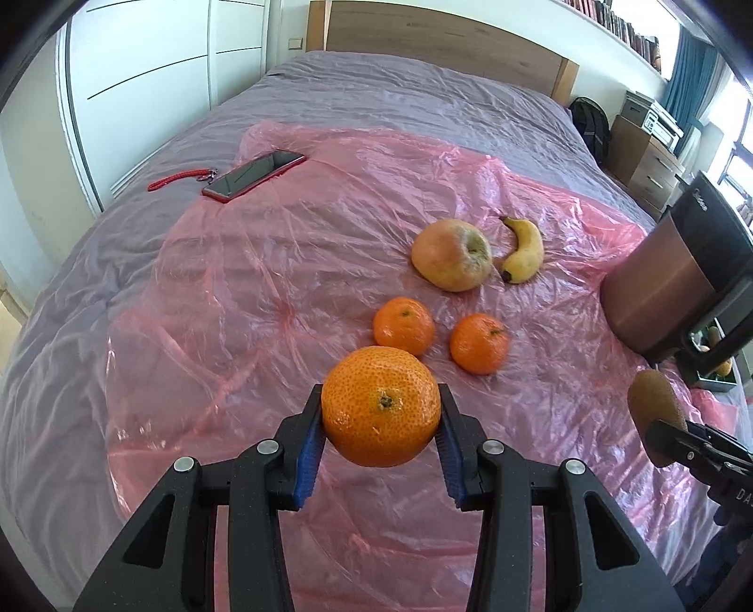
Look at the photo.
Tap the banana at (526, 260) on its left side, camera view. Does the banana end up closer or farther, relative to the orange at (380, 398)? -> farther
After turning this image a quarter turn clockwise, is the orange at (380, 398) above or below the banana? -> above
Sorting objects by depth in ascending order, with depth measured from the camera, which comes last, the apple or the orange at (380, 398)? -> the apple
